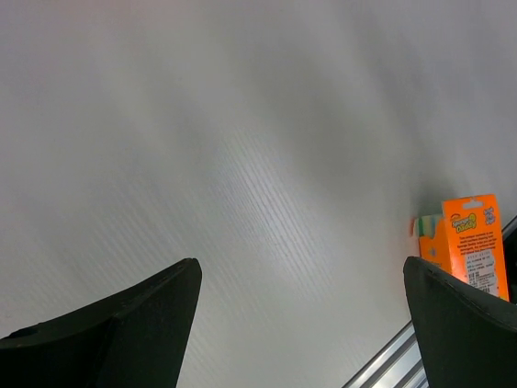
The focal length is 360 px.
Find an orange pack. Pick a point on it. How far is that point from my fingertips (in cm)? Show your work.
Where the fingertips would meet: at (300, 267), depth ≈ 14.9 cm
Orange pack: at (464, 245), depth ≈ 34.1 cm
Ahead = object depth − fingertip depth = 34.1 − 14.9 = 19.2 cm
Right of the fingertips ≈ 15.7 cm
Down from the fingertips ≈ 0.4 cm
Straight-line distance = √(ahead² + right² + down²) = √(19.2² + 15.7² + 0.4²) = 24.8 cm
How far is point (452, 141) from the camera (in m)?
0.401
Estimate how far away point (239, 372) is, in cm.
29.4
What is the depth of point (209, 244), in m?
0.283
